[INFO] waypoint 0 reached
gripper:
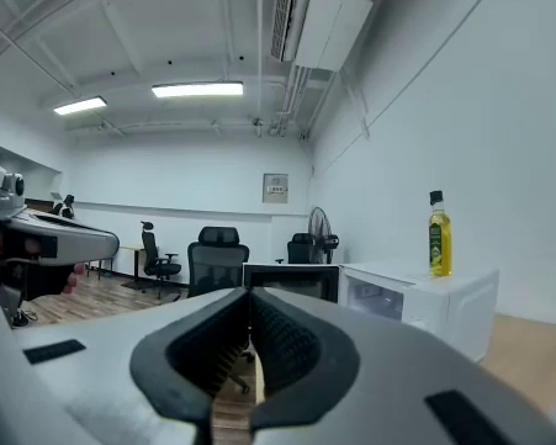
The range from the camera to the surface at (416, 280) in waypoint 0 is 0.38 metres.
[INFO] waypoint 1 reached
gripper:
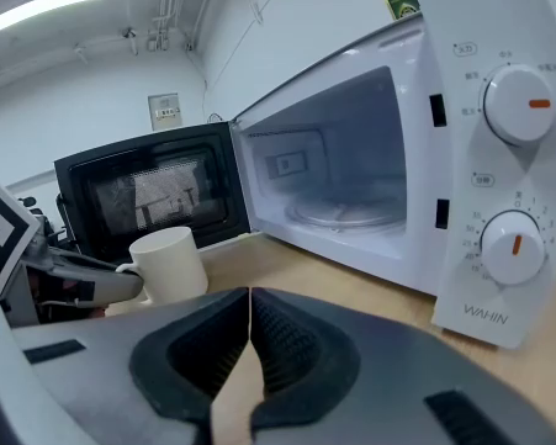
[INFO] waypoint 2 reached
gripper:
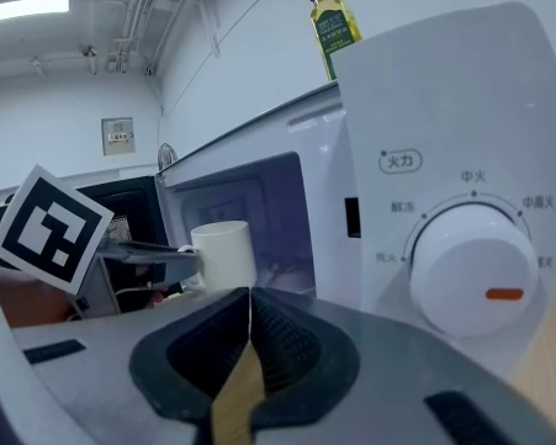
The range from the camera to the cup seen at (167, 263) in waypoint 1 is 0.18 metres.
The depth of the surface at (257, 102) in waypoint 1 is 0.25 metres.
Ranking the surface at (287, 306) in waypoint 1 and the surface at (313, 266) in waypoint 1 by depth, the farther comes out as the surface at (313, 266) in waypoint 1.
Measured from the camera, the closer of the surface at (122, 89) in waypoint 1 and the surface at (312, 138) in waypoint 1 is the surface at (312, 138) in waypoint 1.
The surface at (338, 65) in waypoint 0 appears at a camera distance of 1.54 metres.
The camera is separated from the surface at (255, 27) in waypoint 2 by 0.79 metres.
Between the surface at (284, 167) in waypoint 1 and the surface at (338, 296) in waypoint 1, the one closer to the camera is the surface at (338, 296) in waypoint 1.
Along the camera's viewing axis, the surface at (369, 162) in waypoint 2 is 0.06 metres out.
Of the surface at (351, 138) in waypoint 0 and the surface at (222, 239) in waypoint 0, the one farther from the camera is the surface at (351, 138) in waypoint 0.
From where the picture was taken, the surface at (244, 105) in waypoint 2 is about 1.07 metres away.
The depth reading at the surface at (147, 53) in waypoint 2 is 1.58 metres.
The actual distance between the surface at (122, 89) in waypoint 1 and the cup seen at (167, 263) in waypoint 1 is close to 3.12 metres.
